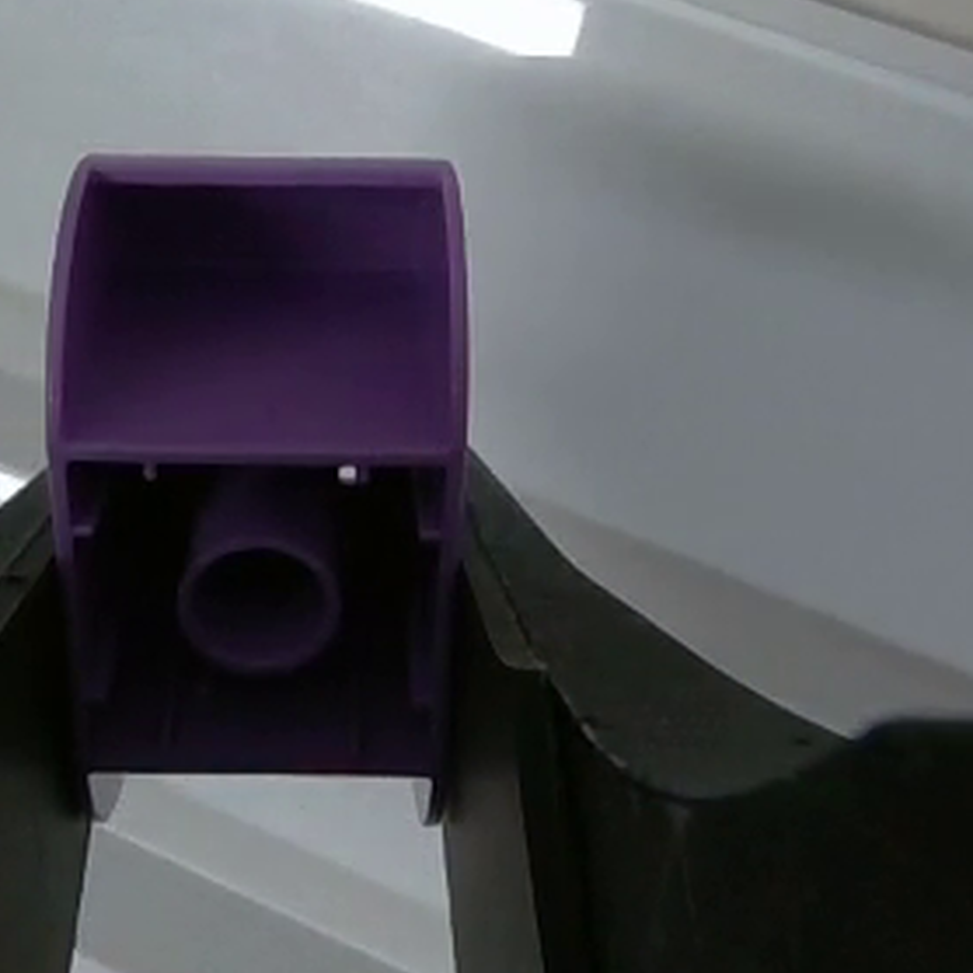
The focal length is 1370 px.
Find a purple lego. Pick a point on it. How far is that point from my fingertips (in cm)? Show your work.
Where the fingertips would meet: pixel (273, 473), depth ≈ 14.9 cm
Purple lego: pixel (252, 315), depth ≈ 12.0 cm
Forward = object depth - fingertip depth = 12.0 - 14.9 = -2.9 cm
Right of the fingertips ≈ -0.1 cm
Down from the fingertips ≈ -1.7 cm
Distance = √(forward² + right² + down²) = √((-2.9)² + (-0.1)² + (-1.7)²) = 3.4 cm
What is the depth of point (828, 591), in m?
0.218
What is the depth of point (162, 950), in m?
0.259
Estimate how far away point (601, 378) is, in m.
0.220
